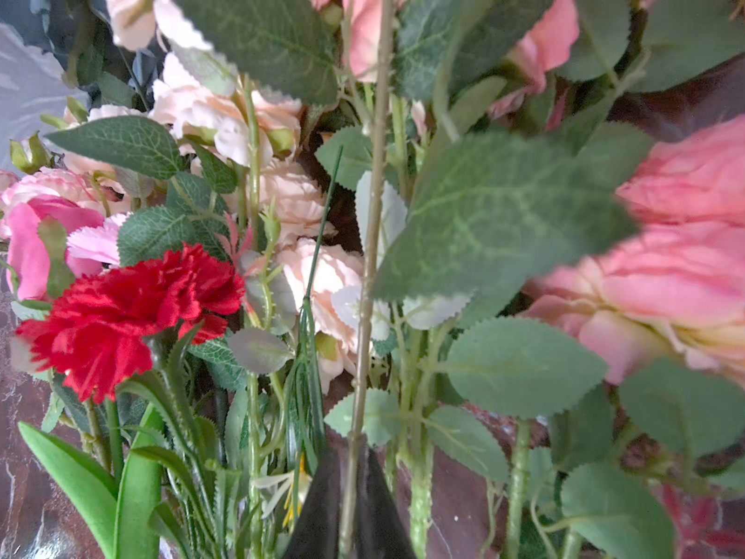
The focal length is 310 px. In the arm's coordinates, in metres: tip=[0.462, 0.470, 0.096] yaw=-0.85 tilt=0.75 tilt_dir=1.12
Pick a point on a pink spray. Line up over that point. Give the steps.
Pink spray: at (683, 291)
Where the gripper would land: (347, 461)
Offset right in the picture: about 0.094 m
Offset up in the picture: about 0.046 m
Picture right, in the arm's axes = (cos(yaw), sin(yaw)) = (cos(-0.85), sin(-0.85)) = (0.660, -0.751)
Picture up, in the arm's axes = (-sin(yaw), cos(yaw)) = (0.751, 0.660)
Move = offset right * picture right + offset up * picture up = 0.094 * (0.660, -0.751) + 0.046 * (0.751, 0.660) = (0.097, -0.040) m
Target = tip + move = (0.462, 0.470) + (0.097, -0.040) = (0.559, 0.430) m
Length of the move = sqrt(0.097^2 + (-0.040)^2) = 0.105 m
Lined up already (within 0.02 m)? 0.105 >= 0.02, so no
